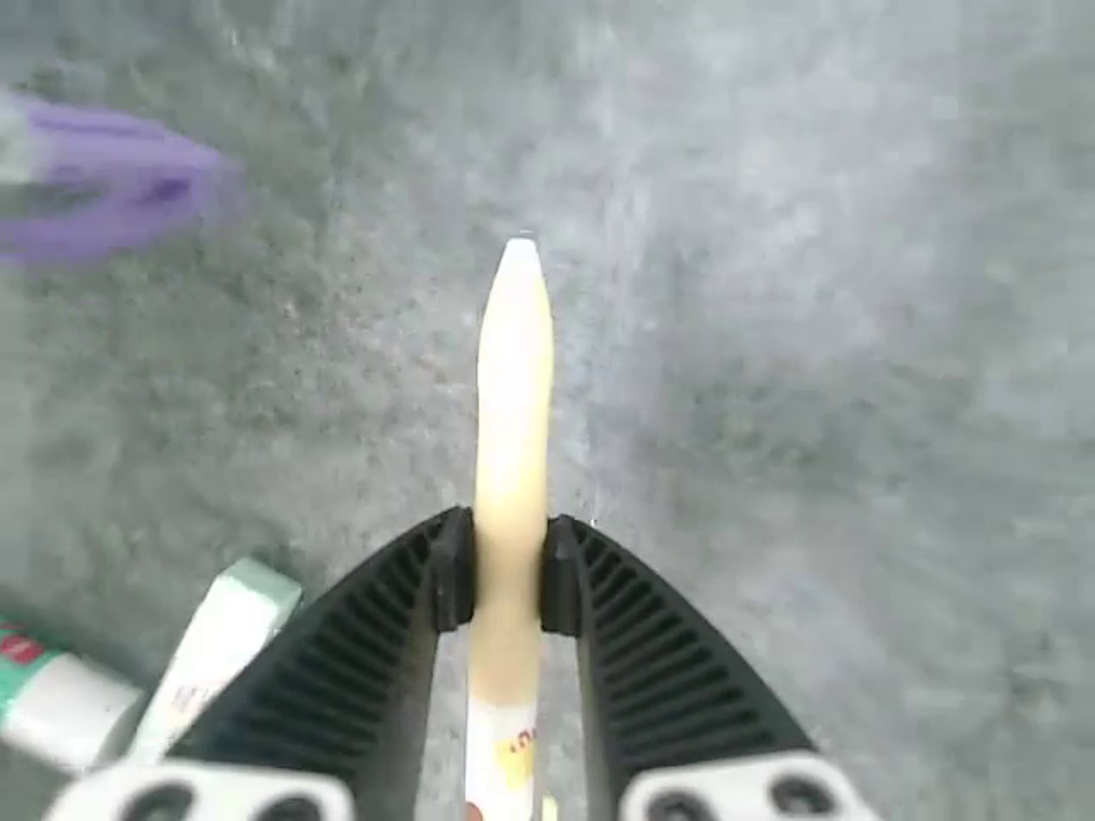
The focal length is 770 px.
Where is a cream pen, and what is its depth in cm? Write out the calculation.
Position in the image: (514, 385)
Edge pixels: (475, 528), (545, 530)
Size in the image = √((545 − 475)² + (530 − 528)²) = 70 px
Actual size ≈ 1.2 cm
Distance = focal length × actual size ÷ size in the image = 770 × 1.2 ÷ 70 = 13.2 cm
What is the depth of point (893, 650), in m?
0.184
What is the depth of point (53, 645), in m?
0.183
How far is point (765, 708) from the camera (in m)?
0.087
